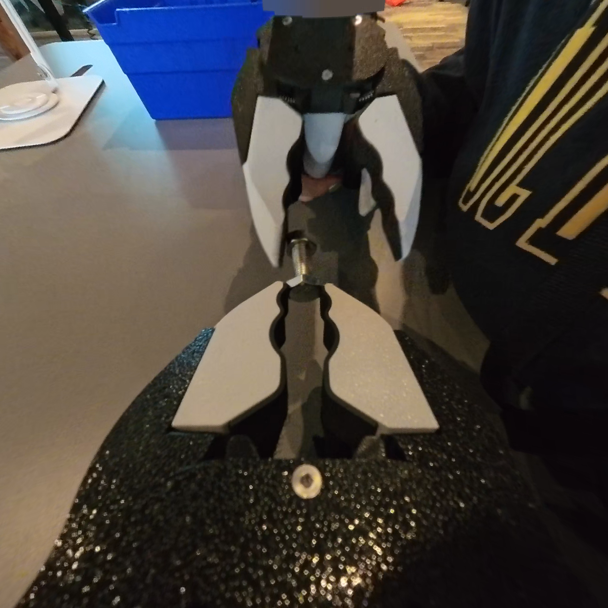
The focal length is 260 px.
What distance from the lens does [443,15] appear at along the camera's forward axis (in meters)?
2.94

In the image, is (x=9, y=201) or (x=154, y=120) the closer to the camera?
(x=9, y=201)

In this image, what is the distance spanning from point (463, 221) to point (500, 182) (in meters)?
0.03

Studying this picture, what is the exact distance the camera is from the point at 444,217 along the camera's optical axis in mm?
233

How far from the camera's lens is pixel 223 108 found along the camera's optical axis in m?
0.34

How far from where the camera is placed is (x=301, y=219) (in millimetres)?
240

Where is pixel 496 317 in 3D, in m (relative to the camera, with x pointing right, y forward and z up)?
(0.099, 0.131, -0.007)

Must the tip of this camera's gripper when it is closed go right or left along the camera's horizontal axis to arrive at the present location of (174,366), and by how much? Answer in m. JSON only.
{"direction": "left", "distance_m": 0.040}

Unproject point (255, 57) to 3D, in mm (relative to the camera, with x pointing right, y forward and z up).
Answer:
(-27, 144, 139)

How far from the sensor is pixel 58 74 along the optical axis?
462 millimetres

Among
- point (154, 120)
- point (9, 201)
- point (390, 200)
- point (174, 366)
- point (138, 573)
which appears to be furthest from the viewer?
point (154, 120)

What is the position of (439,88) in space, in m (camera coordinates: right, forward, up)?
(0.119, 0.224, 0.189)

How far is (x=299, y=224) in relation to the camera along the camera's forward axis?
0.24 metres

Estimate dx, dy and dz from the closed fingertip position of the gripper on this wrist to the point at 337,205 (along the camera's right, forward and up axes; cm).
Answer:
(3.2, 10.4, 8.6)

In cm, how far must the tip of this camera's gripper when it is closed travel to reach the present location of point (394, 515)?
11.0

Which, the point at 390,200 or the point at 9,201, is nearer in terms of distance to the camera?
the point at 390,200

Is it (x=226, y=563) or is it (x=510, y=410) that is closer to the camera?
(x=226, y=563)

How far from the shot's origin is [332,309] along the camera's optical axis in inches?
4.18

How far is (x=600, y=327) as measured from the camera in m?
0.09

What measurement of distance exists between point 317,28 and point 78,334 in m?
0.25

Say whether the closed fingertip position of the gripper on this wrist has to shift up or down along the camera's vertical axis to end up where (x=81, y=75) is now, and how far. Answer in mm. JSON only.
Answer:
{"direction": "up", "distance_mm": 397}

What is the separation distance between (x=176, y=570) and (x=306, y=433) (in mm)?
114

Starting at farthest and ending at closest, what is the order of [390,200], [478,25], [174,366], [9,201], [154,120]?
[154,120] > [9,201] > [478,25] > [390,200] > [174,366]

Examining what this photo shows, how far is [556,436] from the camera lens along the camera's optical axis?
0.13 metres

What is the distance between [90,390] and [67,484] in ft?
0.17

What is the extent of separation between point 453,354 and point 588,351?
0.238 feet

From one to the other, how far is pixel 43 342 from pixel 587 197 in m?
0.31
